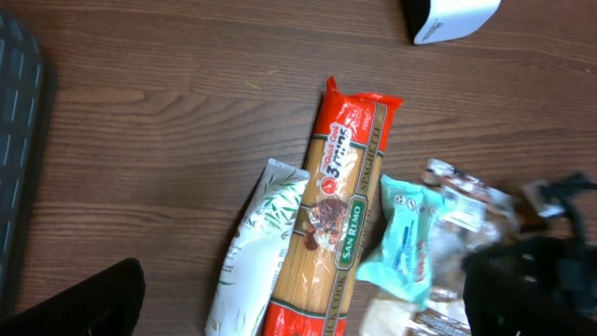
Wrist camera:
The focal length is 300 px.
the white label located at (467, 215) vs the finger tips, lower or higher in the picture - Higher.
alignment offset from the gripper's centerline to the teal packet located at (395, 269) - 99 mm right, 157 mm down.
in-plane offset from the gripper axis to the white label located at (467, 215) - 195 mm right, 129 mm down.
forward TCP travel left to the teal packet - 163 mm.
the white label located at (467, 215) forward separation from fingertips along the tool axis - 219 mm.
